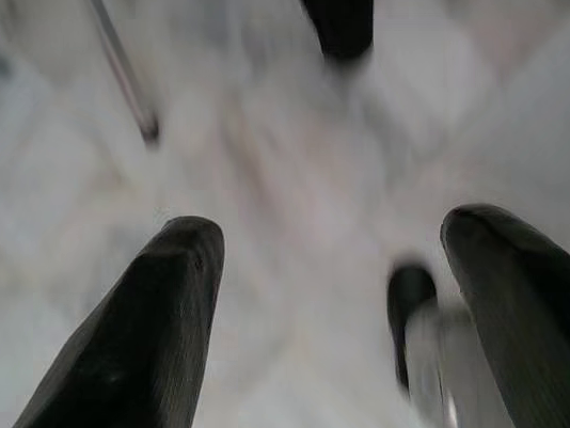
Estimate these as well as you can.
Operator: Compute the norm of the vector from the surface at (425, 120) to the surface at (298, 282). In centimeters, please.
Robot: 30.4 centimeters
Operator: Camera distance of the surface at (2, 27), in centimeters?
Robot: 89.2 centimeters
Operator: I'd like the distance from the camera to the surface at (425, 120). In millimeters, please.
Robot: 626 millimeters
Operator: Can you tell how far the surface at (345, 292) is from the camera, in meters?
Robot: 0.634 meters
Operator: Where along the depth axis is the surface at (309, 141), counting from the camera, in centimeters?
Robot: 66.0 centimeters
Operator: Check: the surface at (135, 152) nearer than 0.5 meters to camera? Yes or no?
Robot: no
